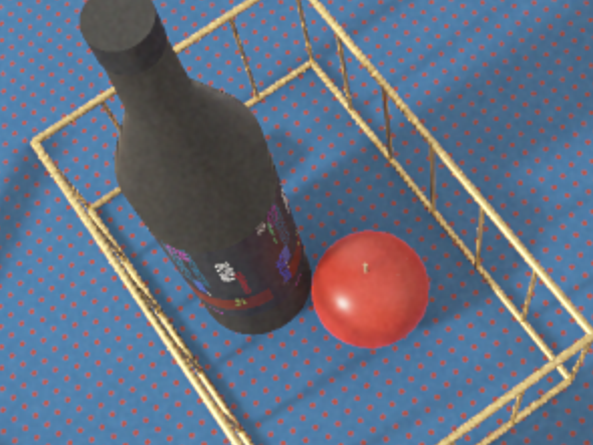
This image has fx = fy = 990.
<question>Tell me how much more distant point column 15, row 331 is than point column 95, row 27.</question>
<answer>28.4 cm</answer>
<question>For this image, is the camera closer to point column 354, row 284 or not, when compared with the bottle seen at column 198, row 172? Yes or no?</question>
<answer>no</answer>
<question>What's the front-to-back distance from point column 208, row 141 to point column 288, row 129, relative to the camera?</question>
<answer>25.1 cm</answer>
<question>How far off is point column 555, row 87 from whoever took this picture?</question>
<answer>69.6 cm</answer>
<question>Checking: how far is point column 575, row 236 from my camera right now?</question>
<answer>65.1 cm</answer>
